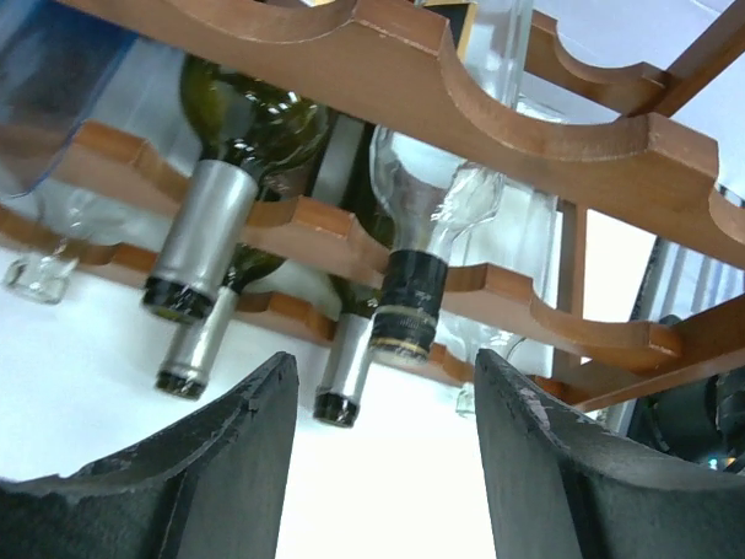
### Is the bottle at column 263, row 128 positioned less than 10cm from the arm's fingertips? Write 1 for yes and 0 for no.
0

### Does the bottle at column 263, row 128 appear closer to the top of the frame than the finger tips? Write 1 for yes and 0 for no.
1.

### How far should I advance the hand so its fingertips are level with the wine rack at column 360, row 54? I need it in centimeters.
About 7.0cm, forward only.

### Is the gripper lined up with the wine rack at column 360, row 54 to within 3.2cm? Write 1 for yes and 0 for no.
0

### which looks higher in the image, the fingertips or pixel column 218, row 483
In the image, the fingertips appear higher than pixel column 218, row 483.

